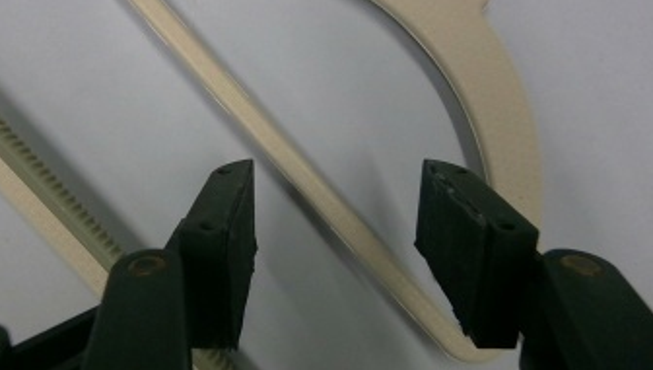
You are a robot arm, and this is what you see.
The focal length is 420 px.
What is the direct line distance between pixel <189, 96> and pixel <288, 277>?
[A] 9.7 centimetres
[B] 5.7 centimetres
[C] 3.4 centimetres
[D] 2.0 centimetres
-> [B]
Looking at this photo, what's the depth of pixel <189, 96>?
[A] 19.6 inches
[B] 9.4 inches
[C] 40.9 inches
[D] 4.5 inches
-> [D]
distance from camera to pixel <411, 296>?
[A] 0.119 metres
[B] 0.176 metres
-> [A]
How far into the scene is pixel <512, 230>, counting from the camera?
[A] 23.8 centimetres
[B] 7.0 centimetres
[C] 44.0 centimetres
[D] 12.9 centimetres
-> [B]
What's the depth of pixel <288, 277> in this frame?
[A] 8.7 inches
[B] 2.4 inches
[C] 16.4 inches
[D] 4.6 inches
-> [D]
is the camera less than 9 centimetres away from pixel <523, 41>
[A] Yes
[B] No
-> [B]
